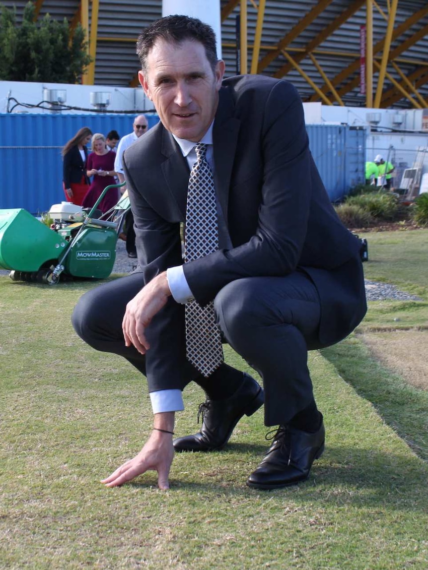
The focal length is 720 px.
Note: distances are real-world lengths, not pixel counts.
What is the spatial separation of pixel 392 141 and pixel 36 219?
60.0ft

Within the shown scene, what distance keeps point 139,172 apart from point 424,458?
1.50m

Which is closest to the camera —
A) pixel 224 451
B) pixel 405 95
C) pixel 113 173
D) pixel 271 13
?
pixel 224 451

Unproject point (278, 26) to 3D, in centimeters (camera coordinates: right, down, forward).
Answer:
(274, -1104, 3084)

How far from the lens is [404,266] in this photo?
351 inches

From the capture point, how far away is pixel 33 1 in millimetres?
26047

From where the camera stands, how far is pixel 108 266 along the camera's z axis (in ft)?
25.8

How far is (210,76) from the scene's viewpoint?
2.43 m

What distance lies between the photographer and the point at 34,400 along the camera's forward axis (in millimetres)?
3379

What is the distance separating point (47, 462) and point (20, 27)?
23.6 m

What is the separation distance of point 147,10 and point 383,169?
1195cm

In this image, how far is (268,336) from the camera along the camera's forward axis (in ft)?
7.54

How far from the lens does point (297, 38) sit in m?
32.4

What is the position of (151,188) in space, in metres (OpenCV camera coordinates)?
(-0.23, -0.35, 2.62)

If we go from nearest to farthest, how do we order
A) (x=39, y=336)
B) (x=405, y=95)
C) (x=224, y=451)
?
1. (x=224, y=451)
2. (x=39, y=336)
3. (x=405, y=95)

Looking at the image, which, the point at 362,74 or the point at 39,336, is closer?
the point at 39,336

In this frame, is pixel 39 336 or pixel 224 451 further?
pixel 39 336

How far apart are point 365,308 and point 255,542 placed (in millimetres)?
989

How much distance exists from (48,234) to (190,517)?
5.78 meters

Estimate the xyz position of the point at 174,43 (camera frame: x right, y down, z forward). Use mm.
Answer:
(-129, -786, 2355)

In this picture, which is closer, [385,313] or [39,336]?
[39,336]

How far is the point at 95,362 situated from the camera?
4160 mm

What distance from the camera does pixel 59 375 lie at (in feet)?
12.7
